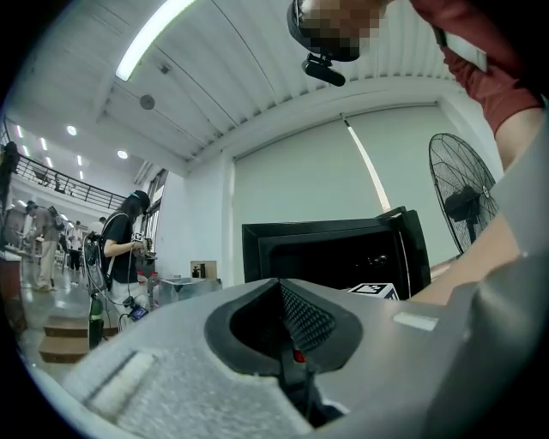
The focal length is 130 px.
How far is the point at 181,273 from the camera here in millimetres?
1729

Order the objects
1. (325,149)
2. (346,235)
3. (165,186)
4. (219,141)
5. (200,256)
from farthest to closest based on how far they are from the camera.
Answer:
(165,186)
(219,141)
(200,256)
(325,149)
(346,235)

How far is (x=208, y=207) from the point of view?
172.3 cm

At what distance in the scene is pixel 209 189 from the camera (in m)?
1.803

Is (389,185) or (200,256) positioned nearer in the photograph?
(389,185)

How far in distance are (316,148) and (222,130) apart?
148.2 centimetres

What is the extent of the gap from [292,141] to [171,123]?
6.028 feet

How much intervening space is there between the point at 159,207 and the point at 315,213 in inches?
186.06

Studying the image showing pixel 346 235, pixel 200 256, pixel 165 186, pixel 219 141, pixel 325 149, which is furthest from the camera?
pixel 165 186

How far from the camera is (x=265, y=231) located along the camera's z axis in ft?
0.587

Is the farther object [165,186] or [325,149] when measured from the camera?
[165,186]

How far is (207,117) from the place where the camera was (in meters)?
1.474

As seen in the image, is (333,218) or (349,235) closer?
(349,235)

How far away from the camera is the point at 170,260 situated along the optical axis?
1964 mm

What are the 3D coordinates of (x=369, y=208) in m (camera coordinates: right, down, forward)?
(0.886, -0.076, 1.070)

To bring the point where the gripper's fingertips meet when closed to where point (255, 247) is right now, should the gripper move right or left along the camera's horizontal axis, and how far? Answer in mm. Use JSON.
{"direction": "left", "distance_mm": 35}

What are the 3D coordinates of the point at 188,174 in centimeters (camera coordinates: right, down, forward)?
(-178.3, -86.4, 227.4)

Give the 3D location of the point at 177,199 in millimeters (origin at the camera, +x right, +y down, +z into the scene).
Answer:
(-2024, -358, 2266)

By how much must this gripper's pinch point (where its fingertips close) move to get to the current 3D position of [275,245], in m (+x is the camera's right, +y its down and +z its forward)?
(-0.008, -0.014, 0.064)

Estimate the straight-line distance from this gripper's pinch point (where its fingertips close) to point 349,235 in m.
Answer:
0.159

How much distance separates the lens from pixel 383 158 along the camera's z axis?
107.9 centimetres

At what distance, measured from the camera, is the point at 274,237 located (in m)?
0.178

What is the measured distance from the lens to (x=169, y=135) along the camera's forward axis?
1550 millimetres

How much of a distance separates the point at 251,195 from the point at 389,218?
60.90 inches

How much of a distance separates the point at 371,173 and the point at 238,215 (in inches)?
64.38

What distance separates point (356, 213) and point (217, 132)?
2.264m

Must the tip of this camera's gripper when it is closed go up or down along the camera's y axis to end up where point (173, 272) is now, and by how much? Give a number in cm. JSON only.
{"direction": "down", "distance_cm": 93.6}
